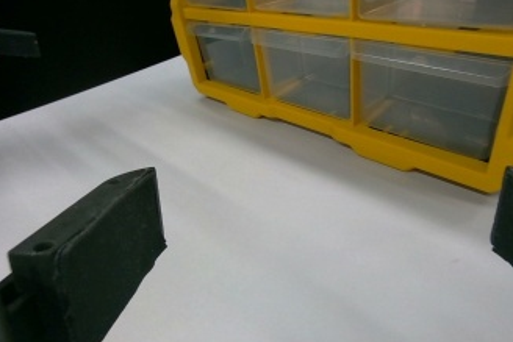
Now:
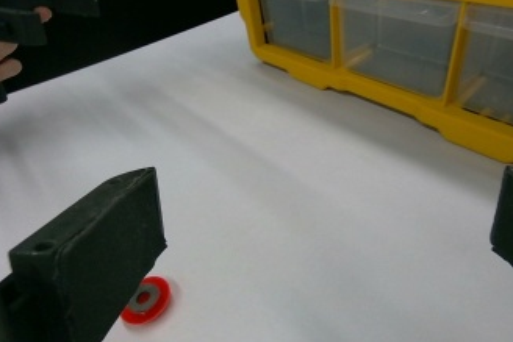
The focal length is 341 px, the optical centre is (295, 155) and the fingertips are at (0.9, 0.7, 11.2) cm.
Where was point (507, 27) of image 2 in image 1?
[382, 56]
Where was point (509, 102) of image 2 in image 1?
[407, 119]
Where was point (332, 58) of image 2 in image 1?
[261, 90]
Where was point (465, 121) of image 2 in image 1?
[370, 137]
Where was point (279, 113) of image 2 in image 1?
[215, 140]
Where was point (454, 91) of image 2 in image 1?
[359, 112]
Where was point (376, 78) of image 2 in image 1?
[299, 105]
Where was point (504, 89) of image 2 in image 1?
[406, 109]
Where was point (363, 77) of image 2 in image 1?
[288, 105]
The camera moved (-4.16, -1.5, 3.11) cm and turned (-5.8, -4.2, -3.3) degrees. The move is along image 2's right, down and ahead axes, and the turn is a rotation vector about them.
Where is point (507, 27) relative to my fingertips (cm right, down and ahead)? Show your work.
Same point in image 1: (382, 56)
Lens distortion: small
Corrected for the turn = (382, 56) rotated by (5.8, 4.2, 3.3) degrees = (420, 21)
Parallax in x = 420 - 507 = -87 px
Pixels from centre = 420 - 295 = 125 px
Depth = (focal length · move right - pixels from centre · move ahead) / parallax = (341 · (-4.16) - 125 · 3.11) / (-87) = (-1418.56 - 388.75) / (-87) = -1807.31 / (-87) = 20.8 cm
Right of the camera ≈ 13.1 cm
Down from the camera ≈ -7.9 cm
From the fingertips = (right, down, depth) - fingertips = (13.1, -7.9, 20.8) - (0.9, 0.7, 11.2) = (12.2, -8.6, 9.6) cm
If I closed now, would that point be between the fingertips? no
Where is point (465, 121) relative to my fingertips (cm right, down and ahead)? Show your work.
Same point in image 1: (370, 137)
Lens distortion: small
Corrected for the turn = (370, 137) rotated by (5.8, 4.2, 3.3) degrees = (400, 107)
Parallax in x = 400 - 465 = -65 px
Pixels from centre = 400 - 295 = 105 px
Depth = (focal length · move right - pixels from centre · move ahead) / parallax = (341 · (-4.16) - 105 · 3.11) / (-65) = (-1418.56 - 326.55) / (-65) = -1745.11 / (-65) = 26.8 cm
Right of the camera = (x - centre x) · depth / focal length = (465 - 295) · 26.8 / 341 = 13.4 cm
Down from the camera = (y - centre y) · depth / focal length = (121 - 155) · 26.8 / 341 = -2.7 cm
From the fingertips = (right, down, depth) - fingertips = (13.4, -2.7, 26.8) - (0.9, 0.7, 11.2) = (12.5, -3.4, 15.6) cm
If I closed now, would that point be between the fingertips? no
